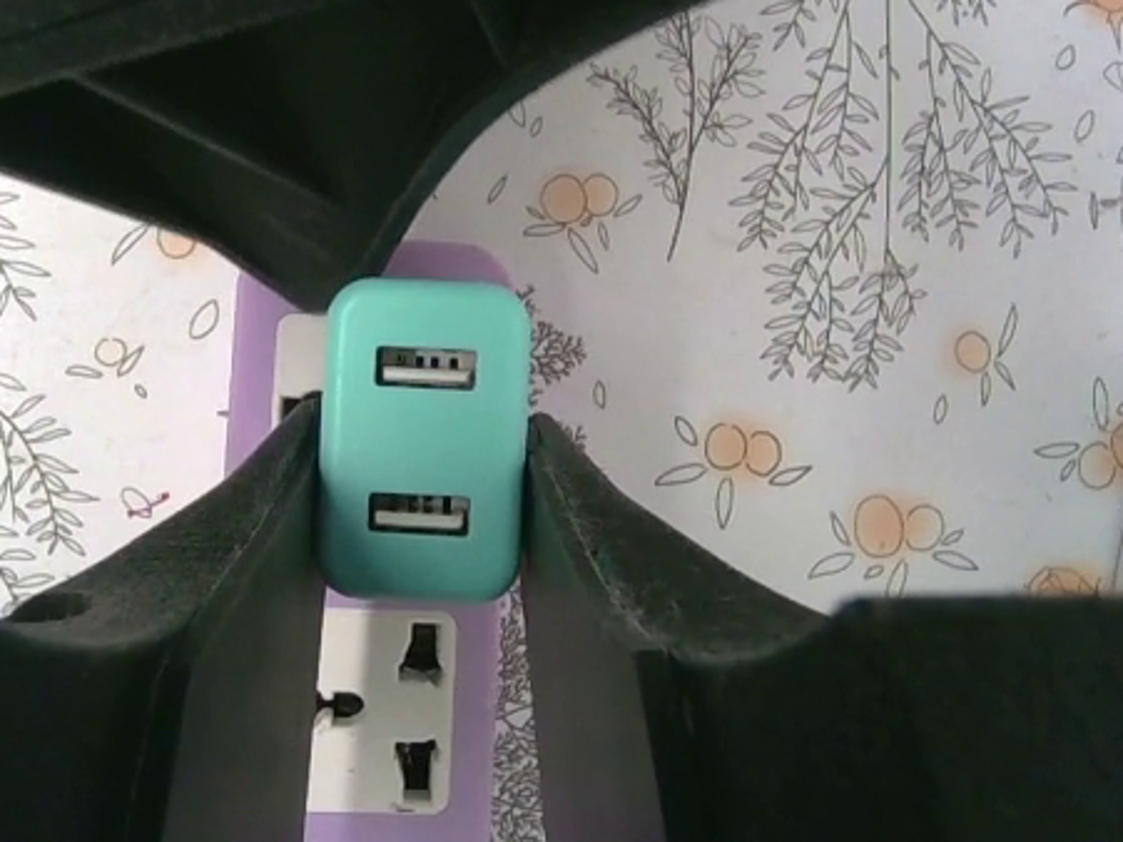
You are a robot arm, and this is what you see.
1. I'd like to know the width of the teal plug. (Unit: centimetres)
2.5
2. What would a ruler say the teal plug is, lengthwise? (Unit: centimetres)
3.8
